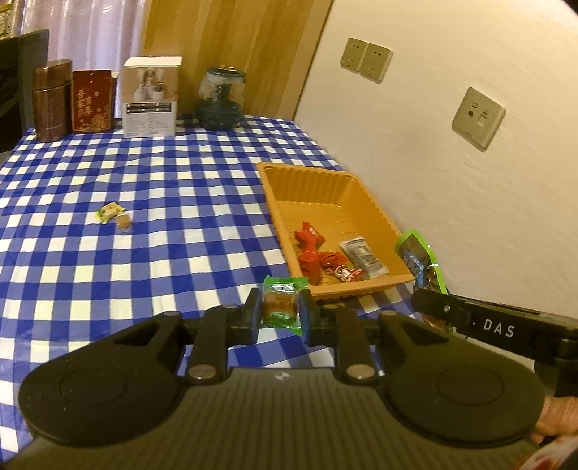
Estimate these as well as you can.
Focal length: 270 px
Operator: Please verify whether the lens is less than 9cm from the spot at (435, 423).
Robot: yep
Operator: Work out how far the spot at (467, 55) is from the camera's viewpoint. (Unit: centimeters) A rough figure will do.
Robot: It's roughly 33cm from the lens.
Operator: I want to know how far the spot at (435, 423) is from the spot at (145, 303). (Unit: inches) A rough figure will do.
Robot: Close to 13in.
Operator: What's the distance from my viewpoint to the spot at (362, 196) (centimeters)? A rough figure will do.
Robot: 50cm or so.
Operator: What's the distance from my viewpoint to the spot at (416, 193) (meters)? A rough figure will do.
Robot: It's 0.50m away.
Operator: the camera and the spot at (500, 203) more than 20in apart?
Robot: nope
